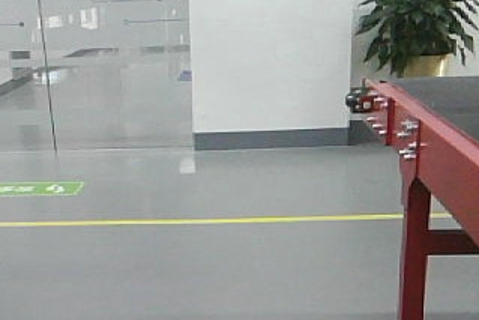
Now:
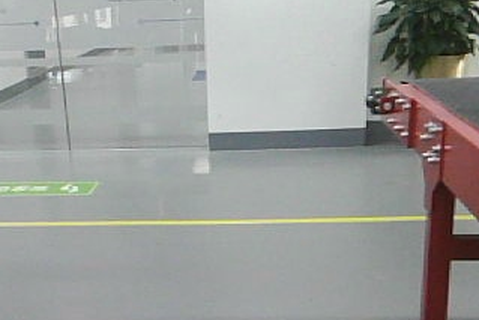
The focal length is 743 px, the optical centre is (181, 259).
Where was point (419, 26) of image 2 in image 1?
[401, 26]
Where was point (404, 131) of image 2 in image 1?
[382, 129]
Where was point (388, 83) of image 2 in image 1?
[367, 82]
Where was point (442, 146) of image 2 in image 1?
[417, 143]
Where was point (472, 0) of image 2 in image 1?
[453, 1]
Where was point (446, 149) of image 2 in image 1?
[421, 146]
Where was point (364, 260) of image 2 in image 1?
[346, 257]
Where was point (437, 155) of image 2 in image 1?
[413, 152]
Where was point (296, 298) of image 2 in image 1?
[280, 295]
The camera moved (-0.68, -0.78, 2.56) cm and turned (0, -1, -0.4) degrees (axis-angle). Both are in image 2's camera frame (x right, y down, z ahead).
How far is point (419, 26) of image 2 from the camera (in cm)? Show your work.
Match in image 1: (401, 26)
Lens distortion: small
With the camera's turn undone = (401, 26) rotated by (0, 1, 0.4) degrees = (417, 26)
Parallax in x = 417 - 419 = -2 px, too small to triangulate
Depth by eye ≈ 403.2 cm
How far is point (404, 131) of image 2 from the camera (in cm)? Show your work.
Match in image 1: (382, 129)
Lens distortion: small
With the camera's turn undone = (382, 129) rotated by (0, 1, 0.4) degrees = (397, 130)
Parallax in x = 397 - 404 = -7 px, too small to triangulate
Depth by eye ≈ 150.4 cm
